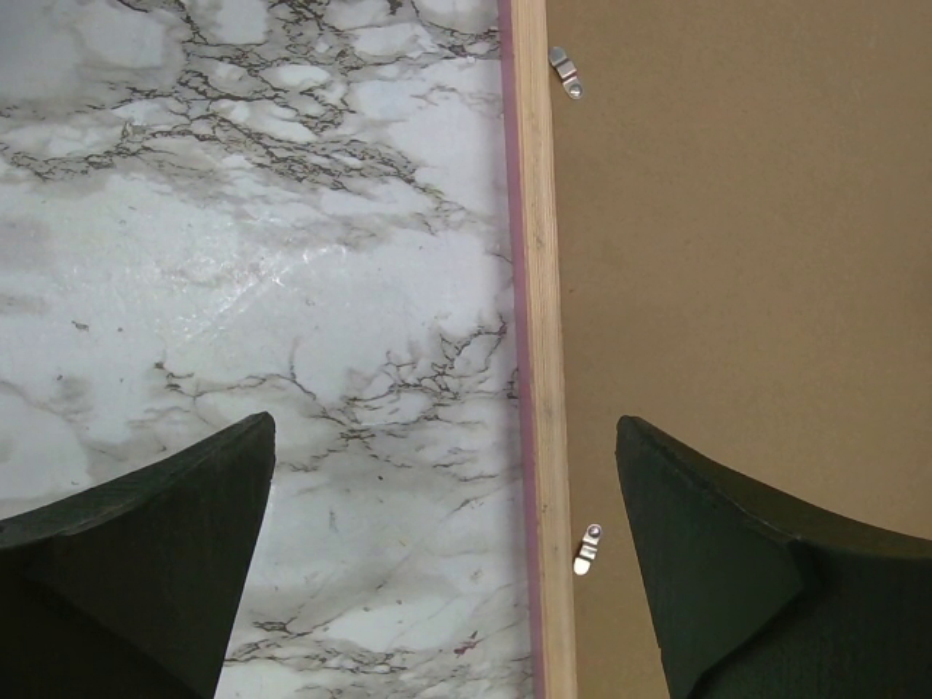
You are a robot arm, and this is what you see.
### How far left or right should I steer the arm to line up with the small metal clip at x=587, y=552 in metres? Positive means left.
-0.062

### find the forward offset of the small metal clip at x=587, y=552 from the fingertips along the tool axis
Answer in metres.
0.020

